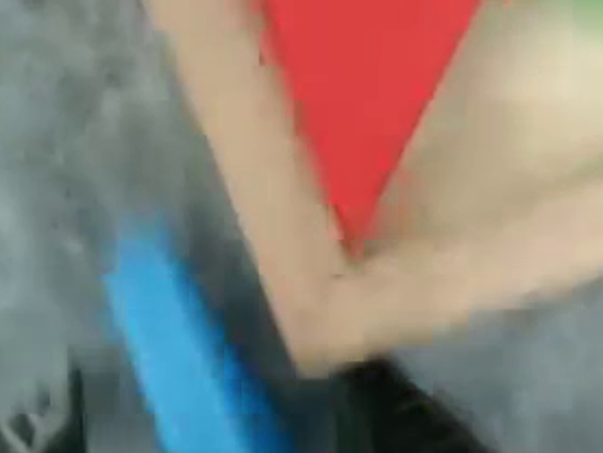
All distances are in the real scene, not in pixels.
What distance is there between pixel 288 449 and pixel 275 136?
43mm

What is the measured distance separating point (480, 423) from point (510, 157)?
35mm

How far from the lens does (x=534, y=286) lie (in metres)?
0.116

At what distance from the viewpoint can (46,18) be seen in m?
0.112

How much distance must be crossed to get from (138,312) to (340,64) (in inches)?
1.42

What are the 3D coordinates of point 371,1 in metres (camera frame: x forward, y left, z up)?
(0.105, -0.007, 0.023)

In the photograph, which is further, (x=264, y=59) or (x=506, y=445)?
(x=506, y=445)

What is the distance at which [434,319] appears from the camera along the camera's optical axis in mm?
116

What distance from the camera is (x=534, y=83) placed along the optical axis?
0.120m

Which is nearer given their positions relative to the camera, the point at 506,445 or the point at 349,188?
the point at 349,188

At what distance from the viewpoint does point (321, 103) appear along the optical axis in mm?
107

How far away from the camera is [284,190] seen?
112mm

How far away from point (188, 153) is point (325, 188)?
0.061ft

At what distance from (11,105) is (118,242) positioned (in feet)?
0.068

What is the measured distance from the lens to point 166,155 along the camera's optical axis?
4.63 inches

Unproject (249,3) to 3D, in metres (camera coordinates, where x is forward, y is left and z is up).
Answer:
(0.106, 0.006, 0.024)

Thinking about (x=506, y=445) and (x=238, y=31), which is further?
(x=506, y=445)

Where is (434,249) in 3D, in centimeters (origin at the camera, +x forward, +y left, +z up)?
(11.5, -1.5, -0.3)

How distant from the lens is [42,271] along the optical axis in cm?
11.9

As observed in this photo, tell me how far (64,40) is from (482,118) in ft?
0.164

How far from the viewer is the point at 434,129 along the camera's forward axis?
0.121m
